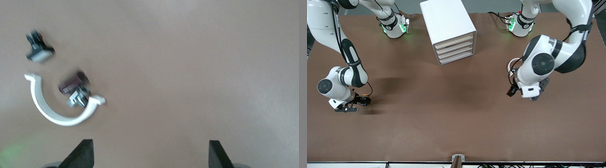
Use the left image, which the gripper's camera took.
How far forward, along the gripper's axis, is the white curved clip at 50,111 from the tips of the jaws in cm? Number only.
31.1
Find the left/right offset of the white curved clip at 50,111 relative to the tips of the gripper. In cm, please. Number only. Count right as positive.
-26.7
